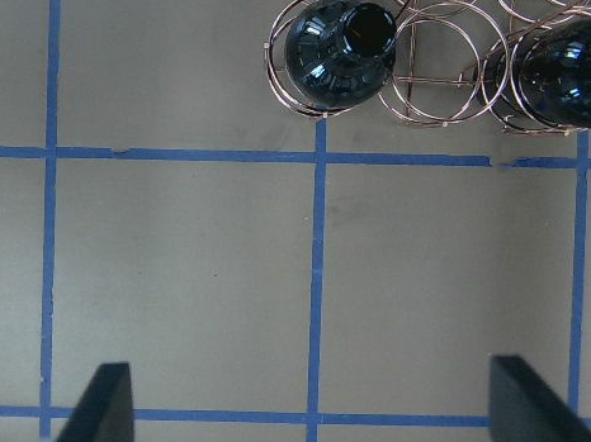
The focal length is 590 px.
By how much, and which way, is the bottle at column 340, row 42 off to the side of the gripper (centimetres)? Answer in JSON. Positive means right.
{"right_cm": 2.5}
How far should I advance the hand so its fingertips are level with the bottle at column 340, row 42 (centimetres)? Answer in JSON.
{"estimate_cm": 13.0}
